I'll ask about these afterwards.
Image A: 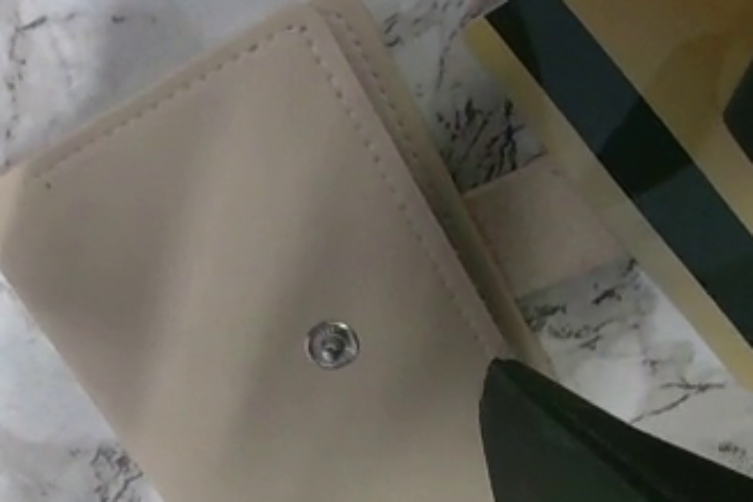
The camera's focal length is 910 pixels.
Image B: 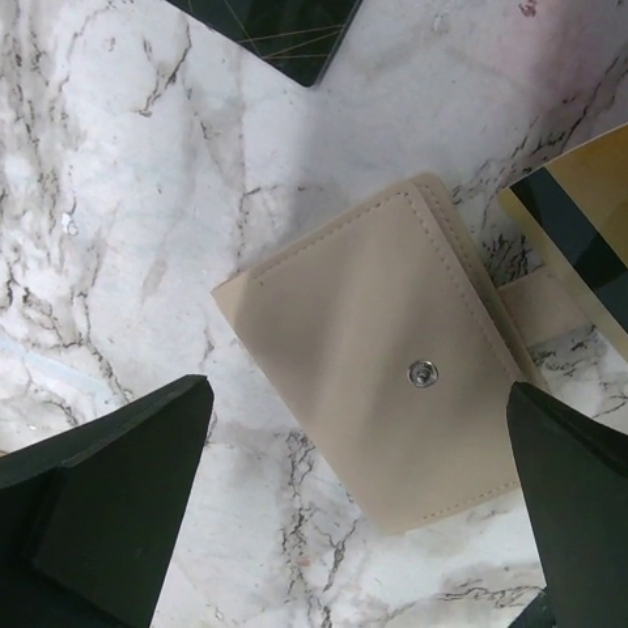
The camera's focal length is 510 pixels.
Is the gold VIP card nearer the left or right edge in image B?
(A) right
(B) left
(A)
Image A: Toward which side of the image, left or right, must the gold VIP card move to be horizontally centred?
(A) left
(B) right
(A)
